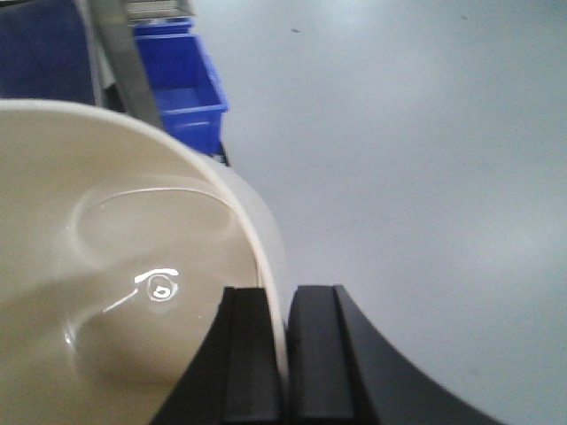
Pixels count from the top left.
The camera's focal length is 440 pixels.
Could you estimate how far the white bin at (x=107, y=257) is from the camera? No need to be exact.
approximately 174 millimetres
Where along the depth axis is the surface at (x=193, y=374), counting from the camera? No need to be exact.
approximately 82 millimetres
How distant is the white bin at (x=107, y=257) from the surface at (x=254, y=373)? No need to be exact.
approximately 111 millimetres
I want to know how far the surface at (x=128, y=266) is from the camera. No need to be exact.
approximately 177 millimetres
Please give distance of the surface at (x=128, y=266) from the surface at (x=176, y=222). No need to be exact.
approximately 26 millimetres
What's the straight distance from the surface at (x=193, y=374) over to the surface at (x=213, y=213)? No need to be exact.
approximately 99 millimetres
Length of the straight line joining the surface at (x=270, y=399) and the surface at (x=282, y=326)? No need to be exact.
approximately 22 millimetres
